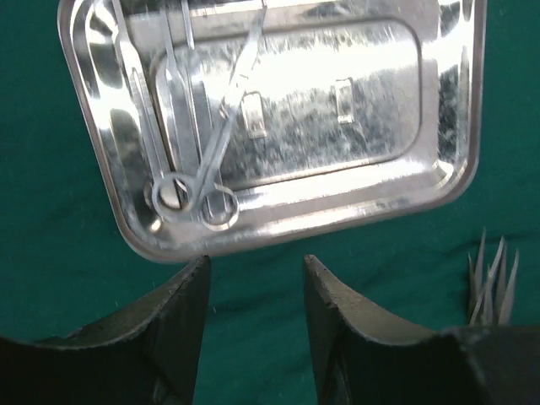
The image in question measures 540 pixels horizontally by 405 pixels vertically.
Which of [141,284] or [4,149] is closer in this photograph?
[4,149]

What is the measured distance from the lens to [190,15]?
0.183 m

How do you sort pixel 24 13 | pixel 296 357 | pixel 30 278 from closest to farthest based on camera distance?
1. pixel 24 13
2. pixel 30 278
3. pixel 296 357

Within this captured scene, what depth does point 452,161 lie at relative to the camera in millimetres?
239

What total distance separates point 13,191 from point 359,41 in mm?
228

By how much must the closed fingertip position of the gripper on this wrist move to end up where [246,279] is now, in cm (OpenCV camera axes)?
(-1.2, 2.8, 8.5)

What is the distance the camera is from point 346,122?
0.714 ft

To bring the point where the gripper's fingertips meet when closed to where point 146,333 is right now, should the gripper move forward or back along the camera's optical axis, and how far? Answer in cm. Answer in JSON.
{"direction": "back", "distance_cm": 7.8}

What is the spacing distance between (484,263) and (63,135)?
0.319 m

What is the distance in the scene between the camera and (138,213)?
8.09 inches

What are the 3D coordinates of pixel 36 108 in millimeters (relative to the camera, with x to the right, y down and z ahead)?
(-133, -54, 181)

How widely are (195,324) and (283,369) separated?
0.175m

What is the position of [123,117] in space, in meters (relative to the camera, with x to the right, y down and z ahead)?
(-0.088, -0.051, 0.190)

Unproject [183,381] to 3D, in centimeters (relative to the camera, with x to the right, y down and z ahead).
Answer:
(-2.8, 5.3, 9.8)

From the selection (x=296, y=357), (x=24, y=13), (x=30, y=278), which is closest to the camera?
(x=24, y=13)

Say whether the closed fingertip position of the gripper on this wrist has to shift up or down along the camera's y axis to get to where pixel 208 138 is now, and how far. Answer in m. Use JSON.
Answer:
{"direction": "up", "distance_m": 0.065}

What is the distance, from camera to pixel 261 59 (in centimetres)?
19.7

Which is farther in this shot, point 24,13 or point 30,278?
point 30,278

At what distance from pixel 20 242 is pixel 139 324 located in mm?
172

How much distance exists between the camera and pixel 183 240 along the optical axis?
21.6 cm

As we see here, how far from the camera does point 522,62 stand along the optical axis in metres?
0.233

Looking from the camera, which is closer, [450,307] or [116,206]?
[116,206]

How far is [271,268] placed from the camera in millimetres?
235

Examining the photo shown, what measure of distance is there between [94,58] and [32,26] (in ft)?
0.106

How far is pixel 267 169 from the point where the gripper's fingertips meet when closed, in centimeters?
8.3

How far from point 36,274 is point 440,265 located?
0.289 metres

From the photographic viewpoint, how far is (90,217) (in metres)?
0.201
